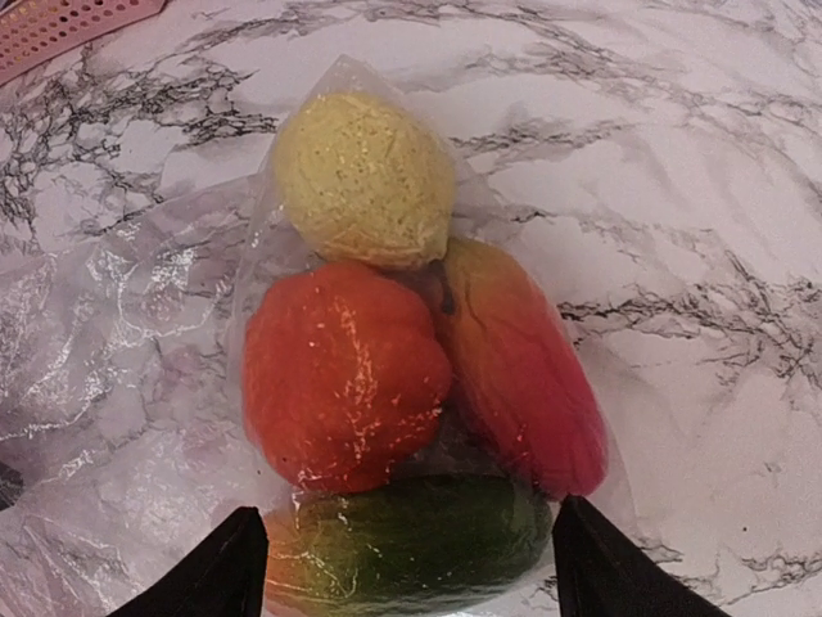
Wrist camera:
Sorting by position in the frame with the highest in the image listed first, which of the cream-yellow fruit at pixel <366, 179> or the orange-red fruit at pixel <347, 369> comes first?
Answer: The cream-yellow fruit
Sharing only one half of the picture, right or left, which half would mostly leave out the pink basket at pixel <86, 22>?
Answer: Right
